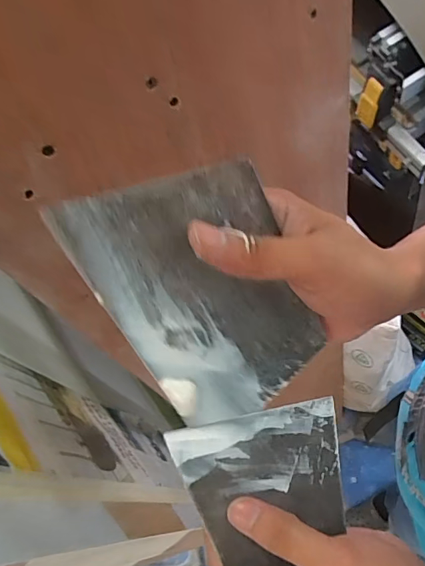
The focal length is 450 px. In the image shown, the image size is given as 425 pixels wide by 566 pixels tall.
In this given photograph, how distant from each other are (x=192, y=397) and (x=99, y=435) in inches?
12.65

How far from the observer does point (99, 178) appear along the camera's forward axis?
36.9 cm

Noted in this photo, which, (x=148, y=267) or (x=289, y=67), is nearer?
(x=148, y=267)

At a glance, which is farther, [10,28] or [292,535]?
[10,28]

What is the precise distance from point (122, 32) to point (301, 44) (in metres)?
0.138

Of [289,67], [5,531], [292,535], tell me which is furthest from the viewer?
[289,67]

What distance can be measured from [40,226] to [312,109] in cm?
24.8

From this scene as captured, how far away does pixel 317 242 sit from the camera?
0.784ft

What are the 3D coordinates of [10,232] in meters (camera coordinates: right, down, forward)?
(-0.129, -0.023, 0.362)

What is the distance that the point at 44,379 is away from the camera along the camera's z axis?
512mm

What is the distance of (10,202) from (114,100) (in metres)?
0.093

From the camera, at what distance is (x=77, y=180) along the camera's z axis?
362mm

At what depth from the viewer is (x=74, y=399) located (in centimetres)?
56.2

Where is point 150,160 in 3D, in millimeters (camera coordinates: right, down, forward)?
(-38, -78, 382)

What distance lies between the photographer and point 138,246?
24.0 centimetres

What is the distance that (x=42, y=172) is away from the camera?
1.141 feet

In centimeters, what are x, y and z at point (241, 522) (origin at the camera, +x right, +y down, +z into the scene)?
(1.4, 13.3, 22.8)

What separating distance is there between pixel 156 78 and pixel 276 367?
20.3 centimetres

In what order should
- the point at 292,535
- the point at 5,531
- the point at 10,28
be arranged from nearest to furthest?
the point at 292,535, the point at 5,531, the point at 10,28

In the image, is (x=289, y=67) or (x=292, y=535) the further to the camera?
(x=289, y=67)

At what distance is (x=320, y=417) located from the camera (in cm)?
27.2

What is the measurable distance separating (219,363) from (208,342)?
0.014 meters

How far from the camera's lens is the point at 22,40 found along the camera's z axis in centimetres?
30.1
